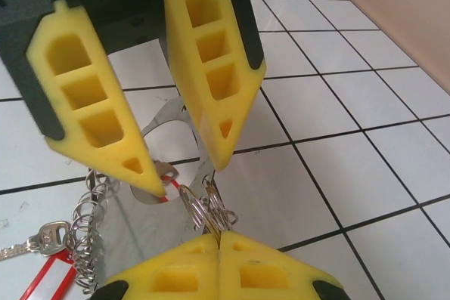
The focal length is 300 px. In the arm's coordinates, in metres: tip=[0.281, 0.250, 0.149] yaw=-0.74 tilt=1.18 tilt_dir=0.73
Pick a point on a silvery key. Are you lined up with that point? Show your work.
Silvery key: pixel (32, 244)
Spot straight below the gripper: below the picture
Offset right in the picture ≈ -0.102 m
Offset up in the picture ≈ 0.046 m
Picture right, in the arm's axes = (cos(yaw), sin(yaw)) = (cos(-0.74), sin(-0.74)) = (0.738, -0.674)
Picture up, in the arm's axes = (-sin(yaw), cos(yaw)) = (0.674, 0.738)
Move = offset right · picture right + offset up · picture up = -0.102 · (0.738, -0.674) + 0.046 · (0.674, 0.738) = (-0.044, 0.103) m
New position = tip + move = (0.281, 0.250) + (-0.044, 0.103) = (0.237, 0.353) m
Length of the move = √((-0.044)² + 0.103²) = 0.112 m
Lined up (within 0.02 m)? 0.112 ≥ 0.02, so no
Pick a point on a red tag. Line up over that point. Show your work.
Red tag: pixel (43, 286)
Spot straight below the gripper: below the picture
Offset right in the picture ≈ -0.086 m
Offset up in the picture ≈ 0.020 m
Picture right, in the arm's axes = (cos(yaw), sin(yaw)) = (cos(-0.74), sin(-0.74)) = (0.738, -0.674)
Picture up, in the arm's axes = (-sin(yaw), cos(yaw)) = (0.674, 0.738)
Move = offset right · picture right + offset up · picture up = -0.086 · (0.738, -0.674) + 0.020 · (0.674, 0.738) = (-0.050, 0.073) m
New position = tip + move = (0.281, 0.250) + (-0.050, 0.073) = (0.231, 0.323) m
Length of the move = √((-0.050)² + 0.073²) = 0.088 m
Already lined up (within 0.02 m)? 0.088 ≥ 0.02, so no
